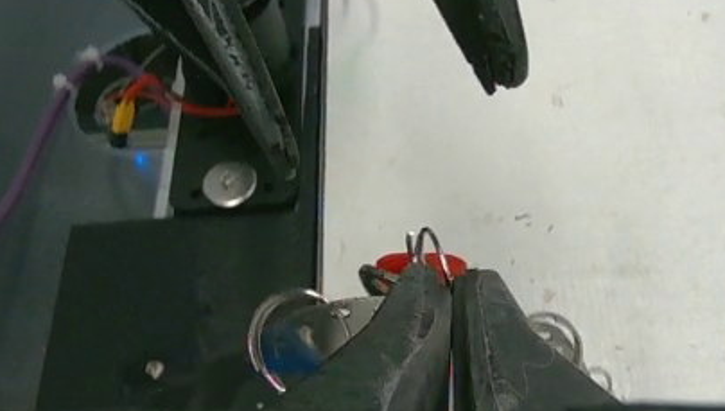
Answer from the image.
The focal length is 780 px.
1. Given the point at (691, 214) and the point at (657, 22), return the one farther from the camera. Answer in JSON.
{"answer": "point at (657, 22)"}
2. Could you tell me how far apart the point at (657, 22) and the point at (481, 288) really are (inches)? Round it. Answer in JSON.
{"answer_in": 16}
3. Compute the depth of the point at (481, 288) in camera coordinates. In inches, please. Round it. Answer in JSON.
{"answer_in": 5}
4. how far away is the point at (42, 350) from the camera in this shot
In inches, please. Round it. Answer in JSON.
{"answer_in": 16}
5. Depth order question: does the point at (444, 8) come after the point at (593, 176) going away from the camera? Answer in JSON.
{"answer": false}
6. For this image, determine the depth of the point at (101, 192). In inches, please. Round it. Answer in JSON.
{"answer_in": 18}
7. Please give distance of the point at (101, 192) from the point at (593, 176). In inches, please. Round it. Answer in JSON.
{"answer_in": 11}
